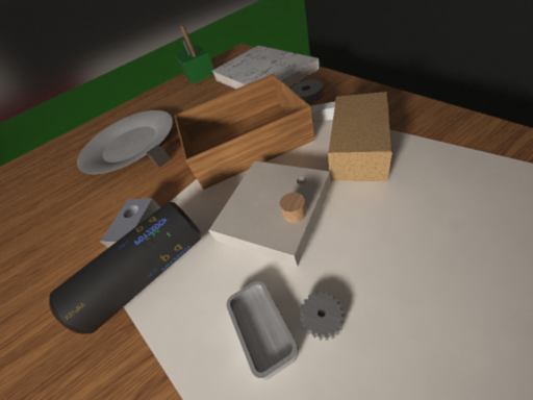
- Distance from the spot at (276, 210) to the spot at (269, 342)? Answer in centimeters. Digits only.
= 11.8
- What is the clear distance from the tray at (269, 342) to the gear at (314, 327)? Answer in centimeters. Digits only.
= 1.1
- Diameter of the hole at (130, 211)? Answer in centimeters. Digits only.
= 1.9
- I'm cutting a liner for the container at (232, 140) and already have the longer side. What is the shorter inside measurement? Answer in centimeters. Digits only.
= 12.3
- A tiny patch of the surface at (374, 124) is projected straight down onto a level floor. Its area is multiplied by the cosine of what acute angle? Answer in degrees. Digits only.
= 0
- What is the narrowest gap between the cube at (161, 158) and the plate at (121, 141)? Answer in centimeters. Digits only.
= 0.8
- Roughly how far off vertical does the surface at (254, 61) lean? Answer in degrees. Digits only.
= 90
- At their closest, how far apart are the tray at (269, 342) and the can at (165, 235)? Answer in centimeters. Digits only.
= 7.0
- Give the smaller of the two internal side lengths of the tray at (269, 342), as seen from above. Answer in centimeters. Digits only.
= 3.1
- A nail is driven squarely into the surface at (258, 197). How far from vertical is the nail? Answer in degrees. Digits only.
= 0
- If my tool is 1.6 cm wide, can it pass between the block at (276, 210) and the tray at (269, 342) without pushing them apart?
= Yes.
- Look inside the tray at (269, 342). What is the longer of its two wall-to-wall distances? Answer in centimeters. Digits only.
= 6.1
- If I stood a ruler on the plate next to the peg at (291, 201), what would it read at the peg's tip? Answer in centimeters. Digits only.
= 1.7
